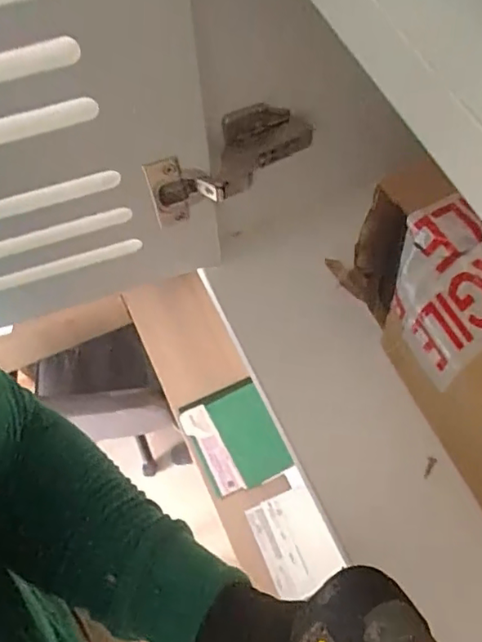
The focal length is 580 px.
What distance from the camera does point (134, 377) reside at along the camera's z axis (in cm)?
174.9

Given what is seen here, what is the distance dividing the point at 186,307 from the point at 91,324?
1.082 feet

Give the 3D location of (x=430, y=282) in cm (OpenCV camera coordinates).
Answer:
(11.0, -2.2, 34.2)

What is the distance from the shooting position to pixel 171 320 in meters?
1.562

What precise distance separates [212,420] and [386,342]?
0.990 m

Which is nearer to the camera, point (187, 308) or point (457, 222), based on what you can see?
point (457, 222)

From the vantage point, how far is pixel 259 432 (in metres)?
1.344

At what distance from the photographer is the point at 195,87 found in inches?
14.01

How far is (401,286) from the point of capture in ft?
1.182

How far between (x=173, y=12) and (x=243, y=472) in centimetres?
113.2

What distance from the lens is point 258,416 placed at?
1349 mm

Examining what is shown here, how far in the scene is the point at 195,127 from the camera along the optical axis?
1.247 feet

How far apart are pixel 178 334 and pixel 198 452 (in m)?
0.345

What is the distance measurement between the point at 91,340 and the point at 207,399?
1.639 feet

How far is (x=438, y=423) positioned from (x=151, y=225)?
238 millimetres

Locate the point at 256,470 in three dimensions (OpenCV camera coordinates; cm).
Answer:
(3.6, 34.2, 132.6)

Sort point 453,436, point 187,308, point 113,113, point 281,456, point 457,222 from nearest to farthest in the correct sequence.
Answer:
point 457,222, point 453,436, point 113,113, point 281,456, point 187,308

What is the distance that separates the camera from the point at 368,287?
44.9cm

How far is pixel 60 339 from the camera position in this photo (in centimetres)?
170.2

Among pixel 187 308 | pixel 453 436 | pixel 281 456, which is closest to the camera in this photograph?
pixel 453 436

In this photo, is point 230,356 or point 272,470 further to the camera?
point 230,356

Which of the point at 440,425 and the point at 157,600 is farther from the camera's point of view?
the point at 440,425

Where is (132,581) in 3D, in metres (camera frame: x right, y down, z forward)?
(-0.065, 0.157, 0.348)
